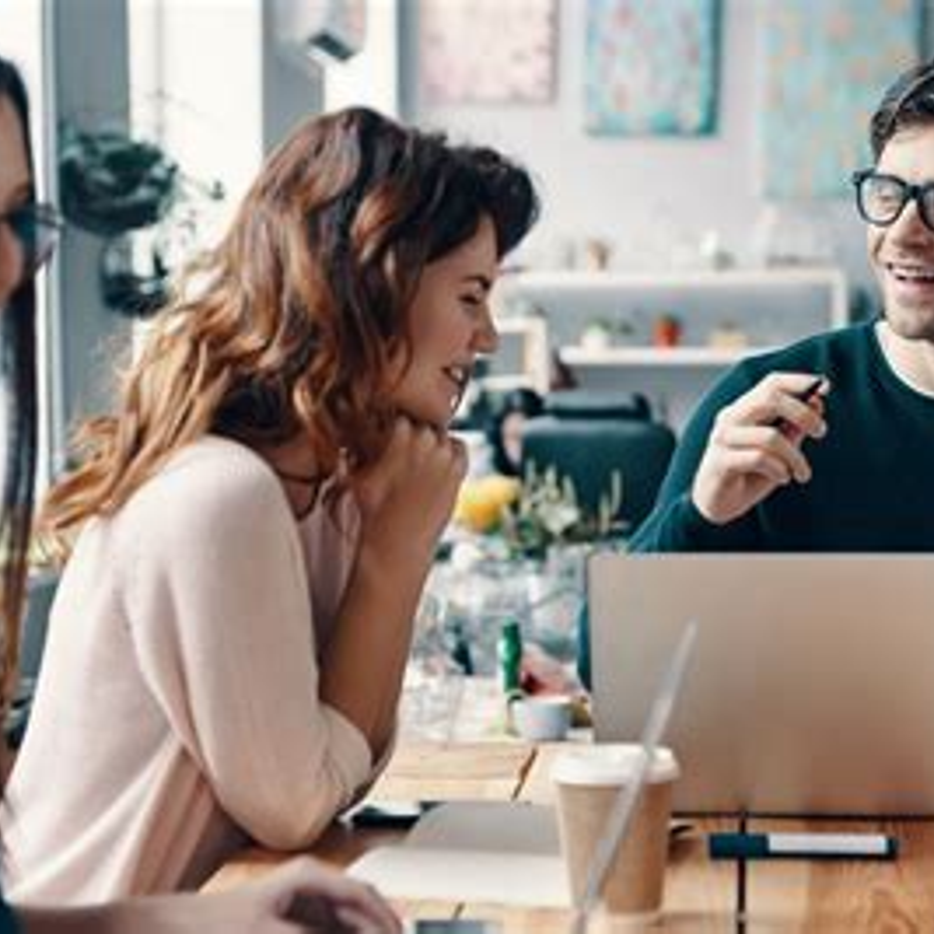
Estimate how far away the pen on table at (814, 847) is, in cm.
167.5
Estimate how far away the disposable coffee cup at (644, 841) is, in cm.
149.0
